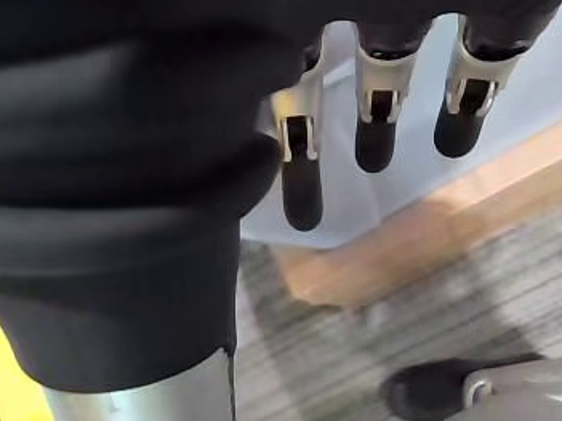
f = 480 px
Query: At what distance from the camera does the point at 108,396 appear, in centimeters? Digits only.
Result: 7.1
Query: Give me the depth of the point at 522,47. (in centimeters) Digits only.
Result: 12.3
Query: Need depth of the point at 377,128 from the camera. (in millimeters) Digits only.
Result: 160
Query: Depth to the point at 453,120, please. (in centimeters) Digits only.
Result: 15.6
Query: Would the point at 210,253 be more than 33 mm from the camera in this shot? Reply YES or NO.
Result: YES
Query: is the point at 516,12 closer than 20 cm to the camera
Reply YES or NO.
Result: YES
